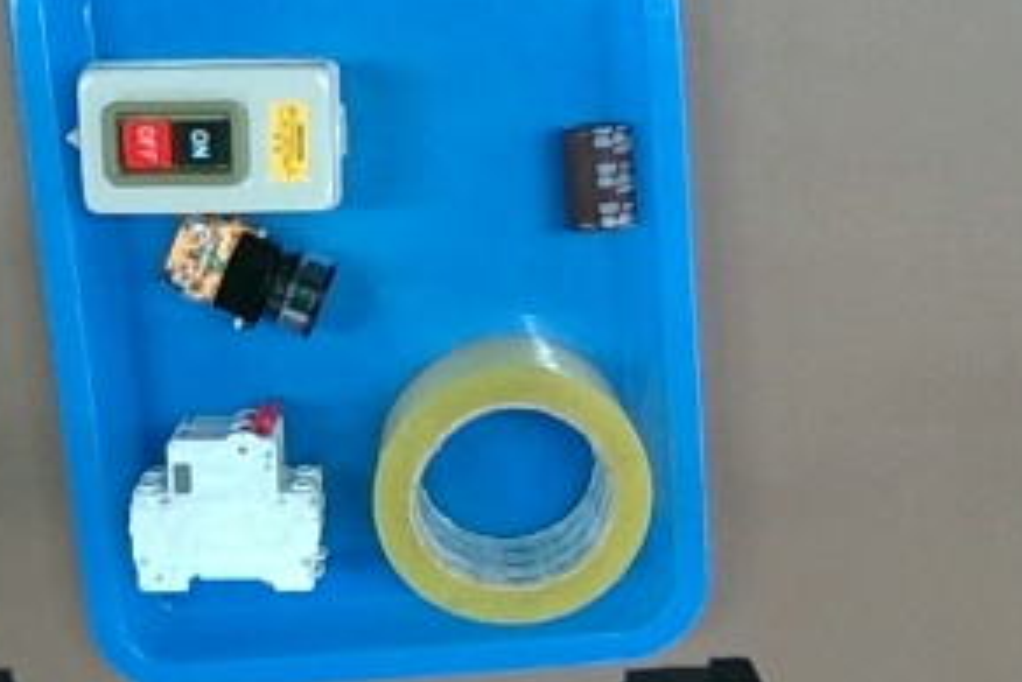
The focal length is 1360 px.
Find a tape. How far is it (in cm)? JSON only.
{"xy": [547, 575], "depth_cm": 56.1}
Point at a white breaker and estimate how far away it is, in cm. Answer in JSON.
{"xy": [222, 515], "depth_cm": 56.2}
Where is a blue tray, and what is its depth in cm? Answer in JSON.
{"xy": [491, 8], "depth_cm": 56.2}
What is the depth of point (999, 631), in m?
0.609
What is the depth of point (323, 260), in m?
0.562
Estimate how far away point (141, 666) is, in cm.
57.7
